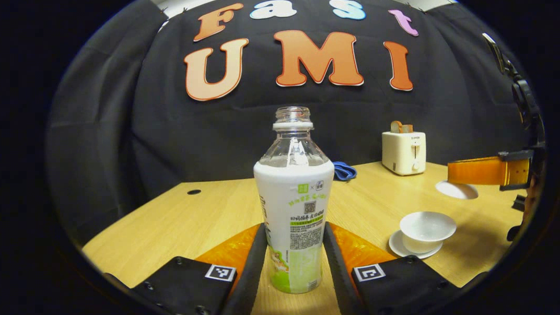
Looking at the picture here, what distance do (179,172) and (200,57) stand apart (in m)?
0.57

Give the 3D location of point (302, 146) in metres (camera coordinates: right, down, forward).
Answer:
(0.014, -0.008, 0.107)

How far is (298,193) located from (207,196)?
494 mm

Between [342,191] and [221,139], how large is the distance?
1.572ft

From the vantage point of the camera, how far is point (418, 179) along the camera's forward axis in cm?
38.6

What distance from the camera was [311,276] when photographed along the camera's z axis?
12.0 cm

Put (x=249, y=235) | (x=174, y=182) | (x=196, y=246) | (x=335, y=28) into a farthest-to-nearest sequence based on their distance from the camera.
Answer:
(x=174, y=182), (x=335, y=28), (x=196, y=246), (x=249, y=235)

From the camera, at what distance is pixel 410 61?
50.6 centimetres

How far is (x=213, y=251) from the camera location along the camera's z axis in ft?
0.31

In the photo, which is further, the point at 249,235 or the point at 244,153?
the point at 244,153

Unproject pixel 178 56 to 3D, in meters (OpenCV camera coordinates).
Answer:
(-0.482, -0.513, 0.525)

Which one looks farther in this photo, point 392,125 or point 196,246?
point 392,125

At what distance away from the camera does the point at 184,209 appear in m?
0.40

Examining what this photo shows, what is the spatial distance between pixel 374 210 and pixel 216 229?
32.7 centimetres

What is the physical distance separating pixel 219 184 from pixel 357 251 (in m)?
0.62

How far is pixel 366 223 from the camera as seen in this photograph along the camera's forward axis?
9.79 inches

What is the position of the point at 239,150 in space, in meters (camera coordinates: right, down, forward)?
(-0.159, -0.029, 0.639)

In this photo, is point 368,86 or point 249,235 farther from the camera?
point 368,86

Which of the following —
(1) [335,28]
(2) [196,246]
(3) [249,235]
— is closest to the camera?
(3) [249,235]

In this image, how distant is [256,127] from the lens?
0.61 metres

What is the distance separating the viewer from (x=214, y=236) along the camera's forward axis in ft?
0.88

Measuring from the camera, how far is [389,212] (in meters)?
0.27

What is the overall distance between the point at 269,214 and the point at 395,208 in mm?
307
